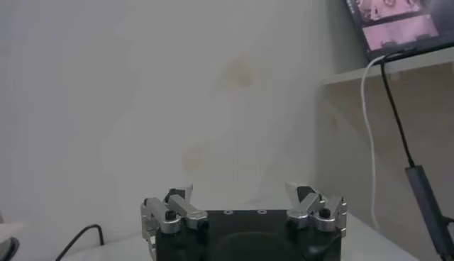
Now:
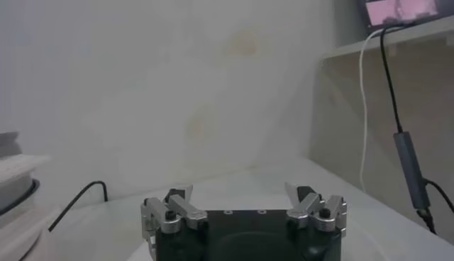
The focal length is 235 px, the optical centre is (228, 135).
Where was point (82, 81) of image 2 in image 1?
[77, 121]
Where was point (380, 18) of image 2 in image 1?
[379, 42]
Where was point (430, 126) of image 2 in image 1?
[443, 147]
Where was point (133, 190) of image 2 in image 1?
[130, 231]
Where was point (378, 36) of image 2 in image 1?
[379, 64]
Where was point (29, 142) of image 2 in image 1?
[23, 186]
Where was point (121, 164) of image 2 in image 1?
[118, 204]
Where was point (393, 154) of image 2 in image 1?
[405, 179]
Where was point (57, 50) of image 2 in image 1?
[52, 91]
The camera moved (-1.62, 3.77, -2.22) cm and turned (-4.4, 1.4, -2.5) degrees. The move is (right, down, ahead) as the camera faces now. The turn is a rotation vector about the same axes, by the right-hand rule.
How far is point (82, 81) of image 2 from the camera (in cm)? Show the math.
Same point in image 1: (77, 121)
Lens distortion: small
Without the rotation = (77, 121) rotated by (4.4, -1.4, 2.5) degrees = (69, 96)
Parallax in y = 96 - 81 = 15 px
Pixels from centre = 96 - 135 = -39 px
Depth = (focal length · move down - pixels from centre · move ahead) / parallax = (235 · 3.77 - (-39) · (-2.22)) / 15 = (885.95 - 86.58) / 15 = 799.37 / 15 = 53.3 cm
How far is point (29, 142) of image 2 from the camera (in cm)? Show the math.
Same point in image 1: (23, 186)
Lens distortion: small
Without the rotation = (23, 186) rotated by (4.4, -1.4, 2.5) degrees = (14, 159)
Parallax in y = 159 - 142 = 17 px
Pixels from centre = 159 - 135 = 24 px
Depth = (focal length · move down - pixels from centre · move ahead) / parallax = (235 · 3.77 - 24 · (-2.22)) / 17 = (885.95 - (-53.28)) / 17 = 939.23 / 17 = 55.2 cm
